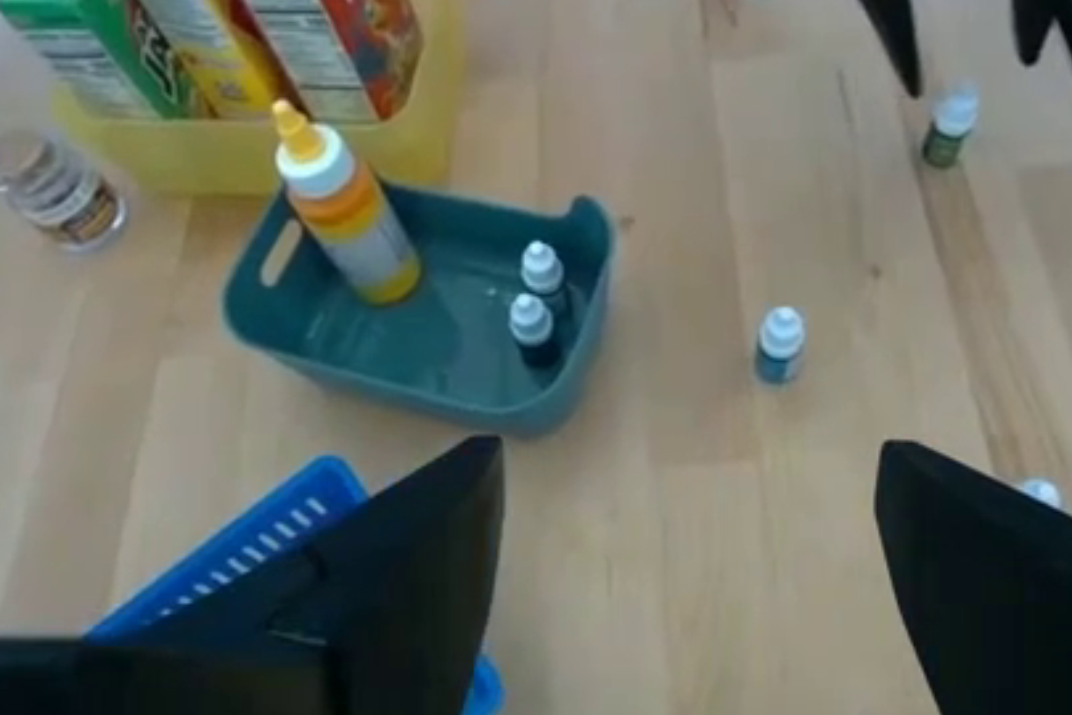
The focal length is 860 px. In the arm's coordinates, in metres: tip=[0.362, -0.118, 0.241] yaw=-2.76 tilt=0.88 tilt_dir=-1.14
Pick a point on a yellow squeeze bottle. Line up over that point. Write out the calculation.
Yellow squeeze bottle: at (342, 213)
Spot straight below the gripper: (685, 708)
Gap right in the image ~ -0.132 m
Gap up in the image ~ 0.180 m
Image right, in the arm's axes = (cos(yaw), sin(yaw)) = (cos(-2.76), sin(-2.76)) = (-0.928, -0.372)
Image up, in the arm's axes = (-sin(yaw), cos(yaw)) = (0.372, -0.928)
Move = gap right * image right + gap up * image up = -0.132 * (-0.928, -0.372) + 0.180 * (0.372, -0.928) = (0.189, -0.118) m
Goal = tip + move = (0.362, -0.118) + (0.189, -0.118) = (0.551, -0.236) m
Distance to move = sqrt(0.189**2 + (-0.118)**2) = 0.223 m
Lined up before the move (within 0.02 m)? 0.223 >= 0.02, so no
